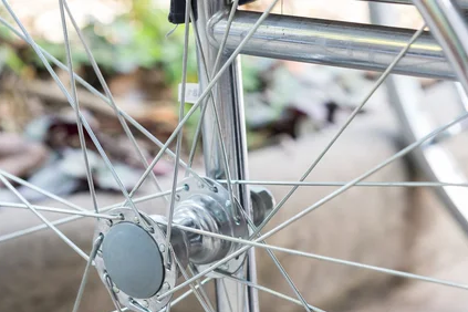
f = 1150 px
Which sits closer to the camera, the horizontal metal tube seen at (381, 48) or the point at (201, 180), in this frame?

the horizontal metal tube seen at (381, 48)

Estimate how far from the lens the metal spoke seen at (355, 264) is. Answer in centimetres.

65.6 centimetres

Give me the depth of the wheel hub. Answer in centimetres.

63.9 centimetres

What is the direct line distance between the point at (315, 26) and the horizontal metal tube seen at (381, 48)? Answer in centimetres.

4.0 centimetres

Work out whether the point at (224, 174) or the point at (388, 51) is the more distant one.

the point at (224, 174)

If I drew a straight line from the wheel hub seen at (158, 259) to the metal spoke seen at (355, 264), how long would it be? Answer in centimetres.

11.2 centimetres

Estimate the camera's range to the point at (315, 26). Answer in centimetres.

60.8 centimetres

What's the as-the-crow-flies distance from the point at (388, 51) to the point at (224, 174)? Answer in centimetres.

14.5 centimetres

